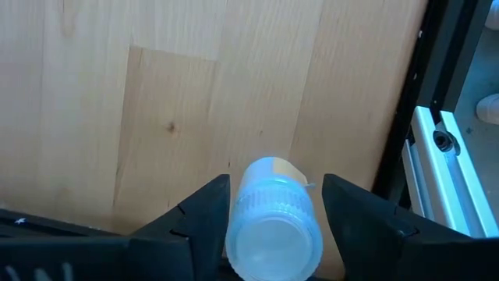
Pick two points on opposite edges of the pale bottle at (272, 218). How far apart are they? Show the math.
Actual size ≈ 2.8 cm
Opposite edges: (229, 218), (316, 218)
Size in the image = 316 - 229 = 87 px
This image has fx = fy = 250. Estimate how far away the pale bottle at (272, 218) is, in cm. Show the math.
Distance from the camera = focal length * actual size / size in the image = 250 * 2.8 / 87 = 8.0 cm
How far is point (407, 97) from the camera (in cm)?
12.9
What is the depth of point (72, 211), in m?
0.15
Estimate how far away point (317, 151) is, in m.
0.14
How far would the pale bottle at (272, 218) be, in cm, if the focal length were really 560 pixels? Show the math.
Distance from the camera = focal length * actual size / size in the image = 560 * 2.8 / 87 = 18.0 cm
